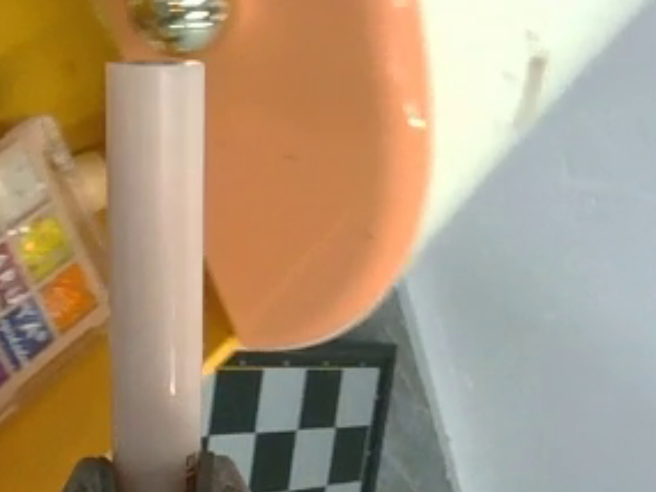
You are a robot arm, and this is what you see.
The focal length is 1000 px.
Say the depth of pixel column 560, row 403. About 672 millimetres.
Looking at this photo, what's the depth of pixel column 242, row 95? About 230 millimetres.
quick check: pixel column 613, row 263 or pixel column 519, row 116 closer to cam? Pixel column 519, row 116.
Say which is more distant from the camera: pixel column 440, row 334 or pixel column 546, row 5. Pixel column 440, row 334.
